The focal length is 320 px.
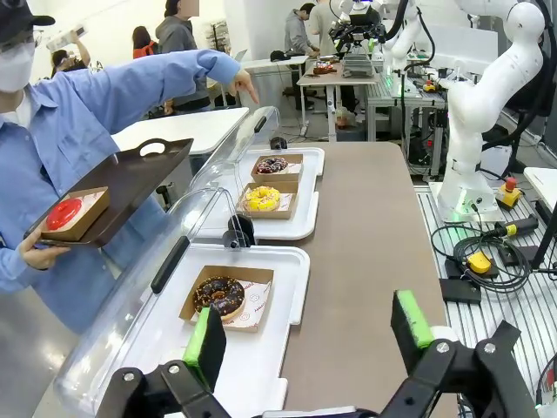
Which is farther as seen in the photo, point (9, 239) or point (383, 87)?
point (383, 87)

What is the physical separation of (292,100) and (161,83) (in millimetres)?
4677

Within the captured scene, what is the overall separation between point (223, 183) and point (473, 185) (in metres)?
0.744

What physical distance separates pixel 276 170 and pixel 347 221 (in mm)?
284

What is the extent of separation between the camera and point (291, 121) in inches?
181.04

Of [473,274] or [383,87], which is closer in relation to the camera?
[473,274]

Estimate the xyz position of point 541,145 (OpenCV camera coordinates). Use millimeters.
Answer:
(3150, -798, 2746)

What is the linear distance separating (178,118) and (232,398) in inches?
65.92

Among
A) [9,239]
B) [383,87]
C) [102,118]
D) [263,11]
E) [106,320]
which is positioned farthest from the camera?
[263,11]

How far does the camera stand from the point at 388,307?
505 millimetres

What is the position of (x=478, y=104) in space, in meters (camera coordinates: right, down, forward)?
(0.508, -0.273, 0.653)

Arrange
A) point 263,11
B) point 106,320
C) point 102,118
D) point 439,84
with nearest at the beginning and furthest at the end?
point 106,320
point 102,118
point 439,84
point 263,11

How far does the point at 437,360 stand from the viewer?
8.1cm

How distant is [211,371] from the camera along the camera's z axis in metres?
0.111

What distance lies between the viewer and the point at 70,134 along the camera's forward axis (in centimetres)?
57.2

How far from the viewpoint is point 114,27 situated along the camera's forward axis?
365.4cm

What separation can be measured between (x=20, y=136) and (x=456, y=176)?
44.19 inches

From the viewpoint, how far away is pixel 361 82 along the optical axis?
2.020 metres

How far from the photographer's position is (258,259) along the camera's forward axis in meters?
0.622

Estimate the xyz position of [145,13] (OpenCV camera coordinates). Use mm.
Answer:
(-1886, -2849, 3598)

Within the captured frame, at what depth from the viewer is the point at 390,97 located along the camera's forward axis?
2136 mm

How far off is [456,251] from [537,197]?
2087 mm

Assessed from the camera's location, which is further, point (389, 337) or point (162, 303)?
point (162, 303)
